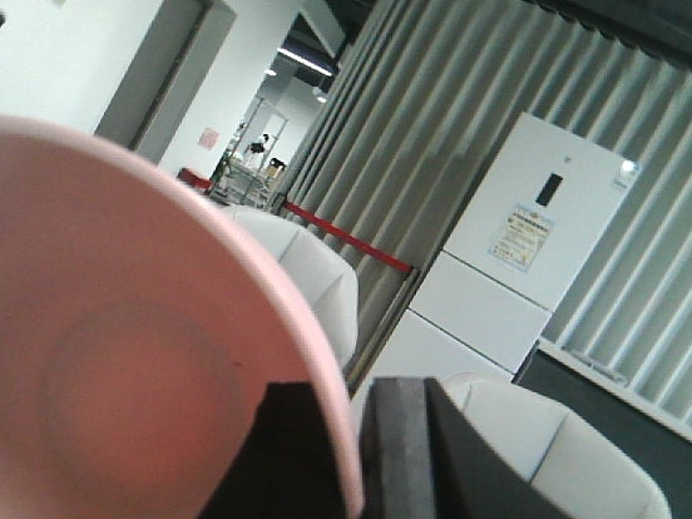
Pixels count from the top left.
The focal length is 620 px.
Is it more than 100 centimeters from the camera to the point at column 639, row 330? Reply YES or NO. YES
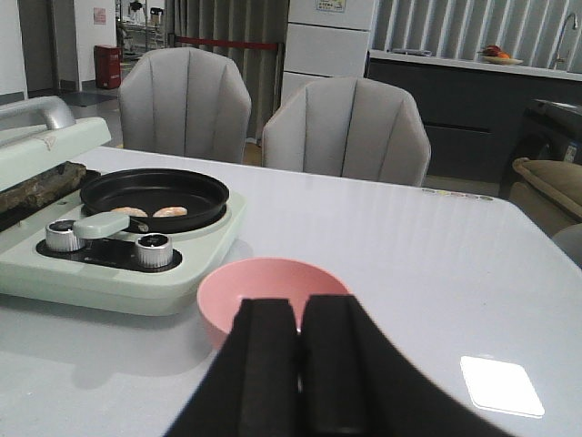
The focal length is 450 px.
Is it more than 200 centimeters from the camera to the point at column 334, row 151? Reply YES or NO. NO
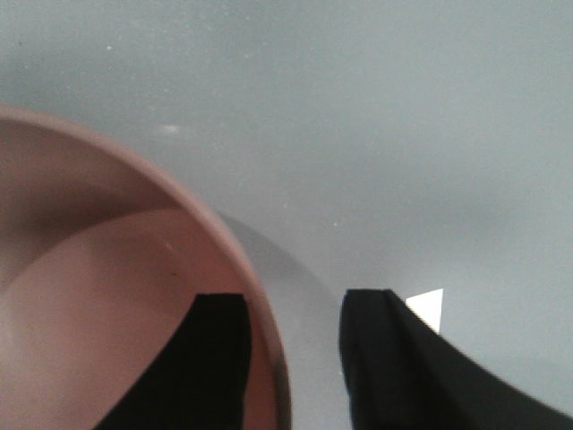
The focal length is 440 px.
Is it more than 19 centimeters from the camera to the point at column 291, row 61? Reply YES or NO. NO
